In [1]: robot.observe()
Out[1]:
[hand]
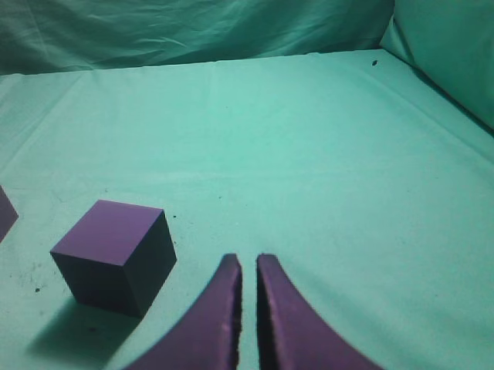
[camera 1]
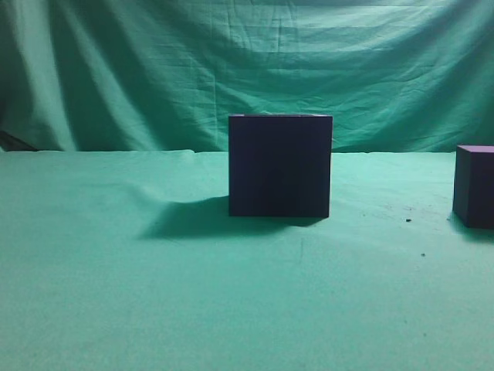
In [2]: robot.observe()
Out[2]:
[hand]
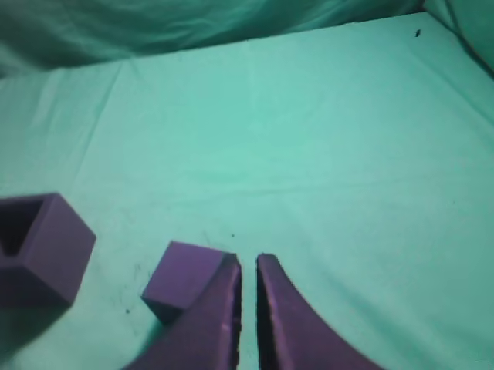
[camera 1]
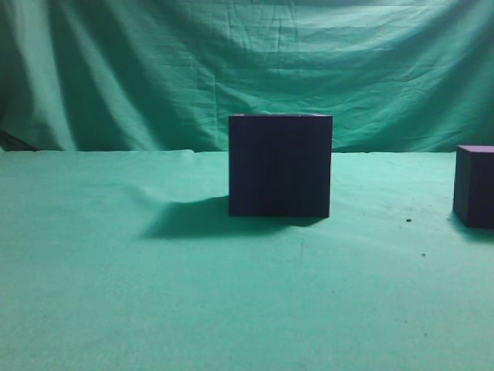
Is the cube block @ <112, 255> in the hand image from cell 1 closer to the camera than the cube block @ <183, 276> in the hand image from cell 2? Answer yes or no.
yes
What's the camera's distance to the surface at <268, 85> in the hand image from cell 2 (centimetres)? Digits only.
56.3
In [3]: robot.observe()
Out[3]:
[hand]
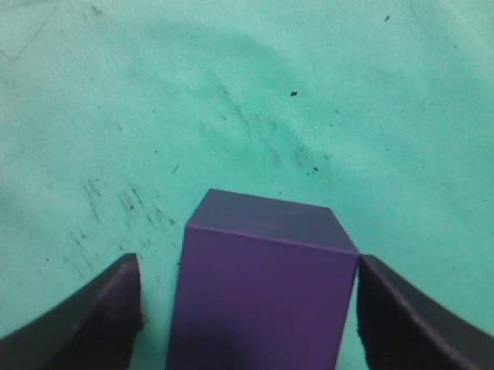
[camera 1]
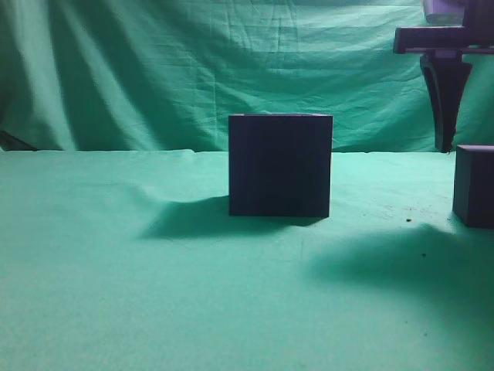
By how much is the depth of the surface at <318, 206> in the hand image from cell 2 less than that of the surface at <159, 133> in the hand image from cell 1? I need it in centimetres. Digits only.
8.6
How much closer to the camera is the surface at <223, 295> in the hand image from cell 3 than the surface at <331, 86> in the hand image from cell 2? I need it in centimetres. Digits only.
41.3
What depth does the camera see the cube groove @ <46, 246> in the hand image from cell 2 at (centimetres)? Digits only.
33.4
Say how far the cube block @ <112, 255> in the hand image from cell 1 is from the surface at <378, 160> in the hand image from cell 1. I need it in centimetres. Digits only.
27.8
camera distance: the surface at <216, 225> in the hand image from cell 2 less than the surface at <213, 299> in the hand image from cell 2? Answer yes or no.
no
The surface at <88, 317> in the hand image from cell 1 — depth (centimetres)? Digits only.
26.8
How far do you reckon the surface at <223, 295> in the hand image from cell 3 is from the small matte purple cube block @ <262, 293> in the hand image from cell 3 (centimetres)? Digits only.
1.3
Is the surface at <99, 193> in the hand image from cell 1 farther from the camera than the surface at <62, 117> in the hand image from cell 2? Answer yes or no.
no
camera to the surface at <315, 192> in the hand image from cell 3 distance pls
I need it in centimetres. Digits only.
16.9
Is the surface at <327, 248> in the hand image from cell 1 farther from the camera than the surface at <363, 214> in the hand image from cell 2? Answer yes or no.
no
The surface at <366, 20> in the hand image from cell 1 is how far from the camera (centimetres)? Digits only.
66.8
